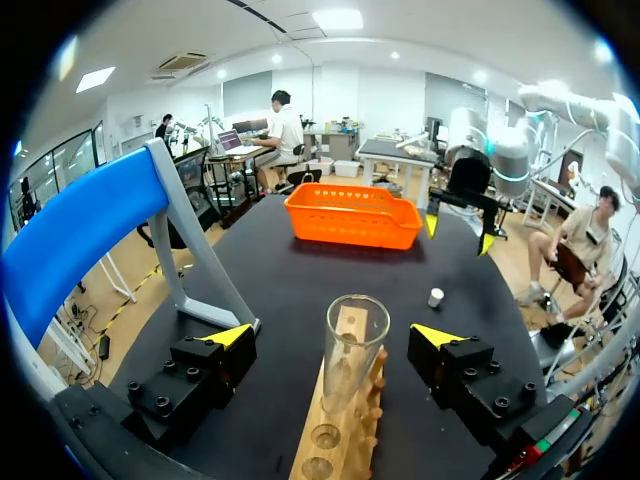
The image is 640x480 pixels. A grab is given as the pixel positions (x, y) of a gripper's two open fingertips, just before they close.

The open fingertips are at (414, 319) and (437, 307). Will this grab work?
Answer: No

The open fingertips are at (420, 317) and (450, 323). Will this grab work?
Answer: No

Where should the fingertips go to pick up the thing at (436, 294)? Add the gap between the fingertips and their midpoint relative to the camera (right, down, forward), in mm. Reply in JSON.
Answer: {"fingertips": [[423, 296], [443, 306]], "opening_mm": 41, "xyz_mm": [174, 88, 321]}

